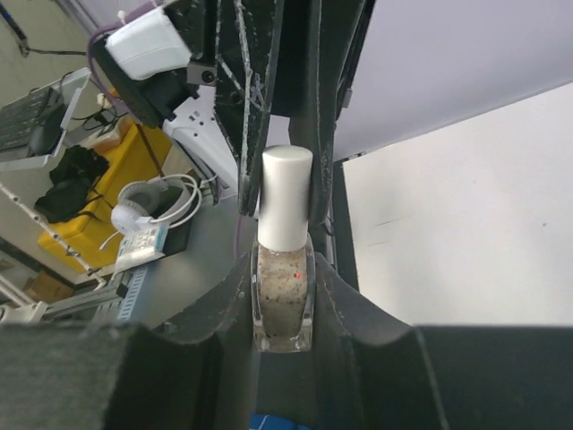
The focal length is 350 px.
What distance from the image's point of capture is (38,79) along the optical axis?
7.519 ft

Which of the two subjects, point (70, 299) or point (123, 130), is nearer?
point (70, 299)

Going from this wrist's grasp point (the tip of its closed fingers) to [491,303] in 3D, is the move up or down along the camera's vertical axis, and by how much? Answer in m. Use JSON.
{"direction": "down", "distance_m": 0.090}

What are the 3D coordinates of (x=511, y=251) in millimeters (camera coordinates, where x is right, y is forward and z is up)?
(309, 478, -44)

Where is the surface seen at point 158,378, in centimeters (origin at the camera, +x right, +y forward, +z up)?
(-1.7, 4.6, -2.1)

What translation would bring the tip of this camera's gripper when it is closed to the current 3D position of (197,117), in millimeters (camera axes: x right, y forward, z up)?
(-120, 320, 155)

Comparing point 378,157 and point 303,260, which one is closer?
point 303,260

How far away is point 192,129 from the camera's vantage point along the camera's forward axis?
1.535 ft

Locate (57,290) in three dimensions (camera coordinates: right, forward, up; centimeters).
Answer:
(-156.2, 235.0, -48.3)

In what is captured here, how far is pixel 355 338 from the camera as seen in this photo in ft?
0.214

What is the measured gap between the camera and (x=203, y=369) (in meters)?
0.055

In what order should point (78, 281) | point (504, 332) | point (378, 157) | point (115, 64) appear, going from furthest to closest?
point (78, 281), point (378, 157), point (115, 64), point (504, 332)

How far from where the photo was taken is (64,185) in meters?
2.336

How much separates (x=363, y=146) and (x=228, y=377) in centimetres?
78.9

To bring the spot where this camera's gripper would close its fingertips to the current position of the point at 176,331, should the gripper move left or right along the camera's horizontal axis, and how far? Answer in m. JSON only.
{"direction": "left", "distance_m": 0.021}

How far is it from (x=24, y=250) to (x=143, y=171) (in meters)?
0.999

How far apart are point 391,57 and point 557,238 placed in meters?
0.424

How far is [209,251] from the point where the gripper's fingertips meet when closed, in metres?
0.651

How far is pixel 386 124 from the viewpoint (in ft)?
2.523

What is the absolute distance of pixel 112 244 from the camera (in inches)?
93.95

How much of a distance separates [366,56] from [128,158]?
2.503 m

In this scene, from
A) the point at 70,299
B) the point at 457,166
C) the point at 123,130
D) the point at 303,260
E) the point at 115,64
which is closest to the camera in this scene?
the point at 303,260

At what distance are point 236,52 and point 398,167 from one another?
1.986 ft

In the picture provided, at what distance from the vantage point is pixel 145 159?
2.892 metres

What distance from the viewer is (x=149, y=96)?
439 millimetres

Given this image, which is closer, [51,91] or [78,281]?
[51,91]

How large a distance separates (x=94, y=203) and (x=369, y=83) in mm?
2249
